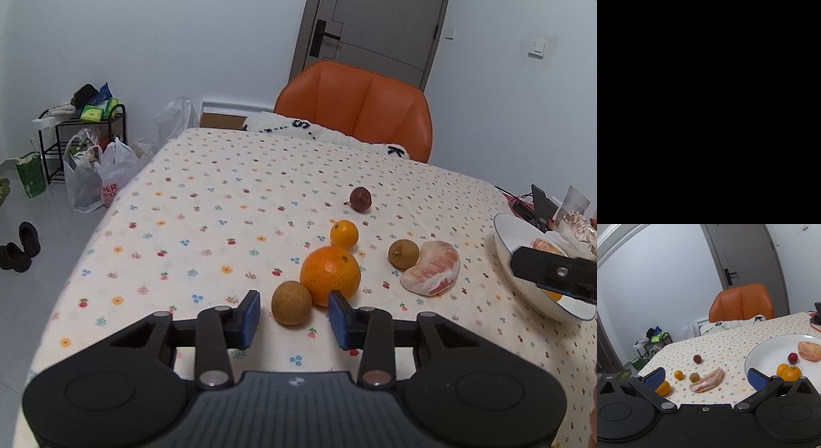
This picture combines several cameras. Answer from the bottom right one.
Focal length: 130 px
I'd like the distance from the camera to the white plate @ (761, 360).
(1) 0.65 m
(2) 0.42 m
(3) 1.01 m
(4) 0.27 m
(4) 0.27 m
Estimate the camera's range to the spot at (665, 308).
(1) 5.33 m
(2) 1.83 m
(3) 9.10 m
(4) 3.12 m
(2) 1.83 m
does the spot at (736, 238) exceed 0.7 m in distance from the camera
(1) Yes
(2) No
(1) Yes
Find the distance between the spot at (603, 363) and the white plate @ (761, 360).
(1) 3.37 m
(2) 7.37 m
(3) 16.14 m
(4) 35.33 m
(1) 3.37 m
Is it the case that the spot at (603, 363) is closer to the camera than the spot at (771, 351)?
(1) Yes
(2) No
(2) No
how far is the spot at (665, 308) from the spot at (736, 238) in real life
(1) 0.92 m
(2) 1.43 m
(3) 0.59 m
(2) 1.43 m
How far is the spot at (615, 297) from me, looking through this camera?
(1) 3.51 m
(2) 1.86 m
(2) 1.86 m
